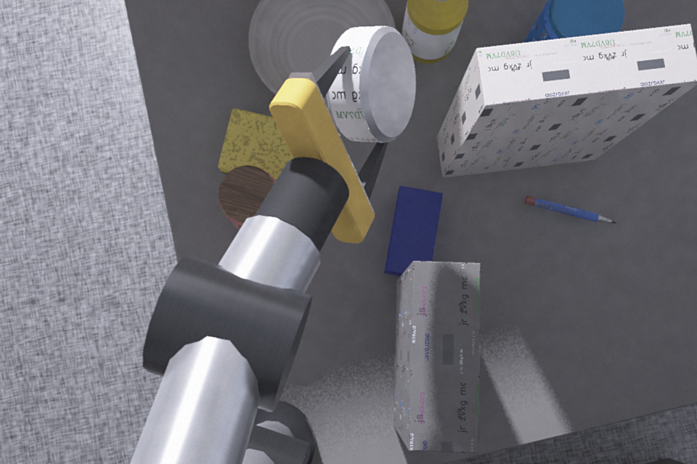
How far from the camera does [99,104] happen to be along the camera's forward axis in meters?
1.693

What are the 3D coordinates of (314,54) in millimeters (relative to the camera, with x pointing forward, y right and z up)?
(968, -42, 215)

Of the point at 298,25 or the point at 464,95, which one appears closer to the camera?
the point at 464,95

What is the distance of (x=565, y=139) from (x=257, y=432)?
425 millimetres

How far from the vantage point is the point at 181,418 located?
409 millimetres

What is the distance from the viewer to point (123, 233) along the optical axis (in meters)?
1.655

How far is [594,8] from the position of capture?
0.844m

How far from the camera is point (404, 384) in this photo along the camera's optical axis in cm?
77.4

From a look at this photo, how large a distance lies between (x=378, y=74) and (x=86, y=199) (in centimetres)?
123.1

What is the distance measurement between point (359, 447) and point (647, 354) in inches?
13.72

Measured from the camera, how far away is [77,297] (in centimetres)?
163.6

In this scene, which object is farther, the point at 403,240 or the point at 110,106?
the point at 110,106

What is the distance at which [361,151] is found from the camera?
3.134ft

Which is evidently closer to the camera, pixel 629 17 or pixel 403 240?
pixel 403 240

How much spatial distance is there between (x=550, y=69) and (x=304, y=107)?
26.2 cm

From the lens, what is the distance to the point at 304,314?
1.526 ft

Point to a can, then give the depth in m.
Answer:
(373, 85), 0.568 m

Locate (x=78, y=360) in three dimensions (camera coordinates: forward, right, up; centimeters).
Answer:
(161.8, -54.6, -26.0)
